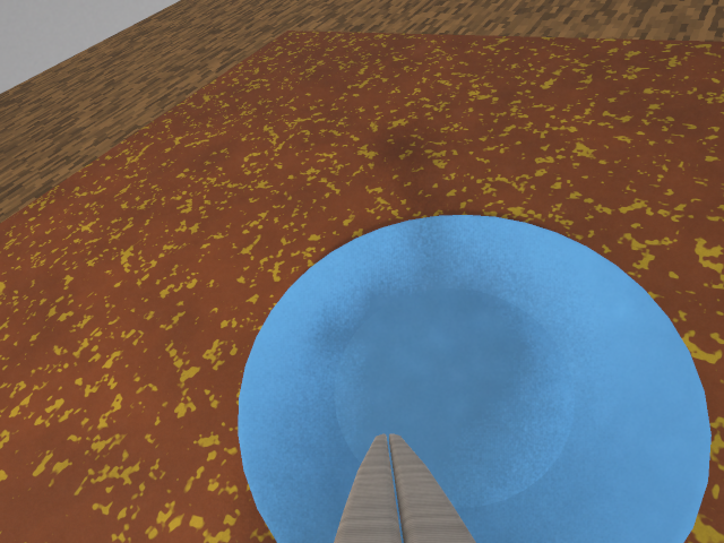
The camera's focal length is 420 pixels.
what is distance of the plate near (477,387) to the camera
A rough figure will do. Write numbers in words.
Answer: two hundred nineteen millimetres
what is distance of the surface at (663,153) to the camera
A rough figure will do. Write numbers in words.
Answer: three hundred thirteen millimetres
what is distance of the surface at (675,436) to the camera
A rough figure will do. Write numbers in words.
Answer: one hundred seventy-two millimetres
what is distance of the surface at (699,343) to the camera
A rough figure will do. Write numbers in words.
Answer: two hundred fifteen millimetres
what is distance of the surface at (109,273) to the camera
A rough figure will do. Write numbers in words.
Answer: three hundred fifty-three millimetres
